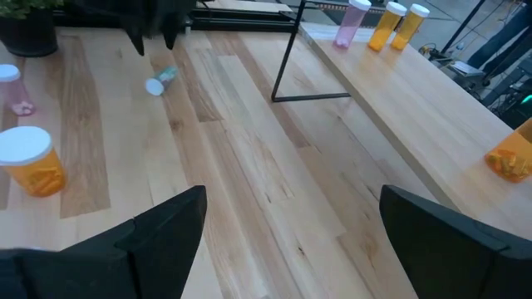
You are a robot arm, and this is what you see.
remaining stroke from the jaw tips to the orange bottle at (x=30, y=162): 13.0 cm
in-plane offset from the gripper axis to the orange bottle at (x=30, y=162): 23.2 cm to the left, 4.1 cm down
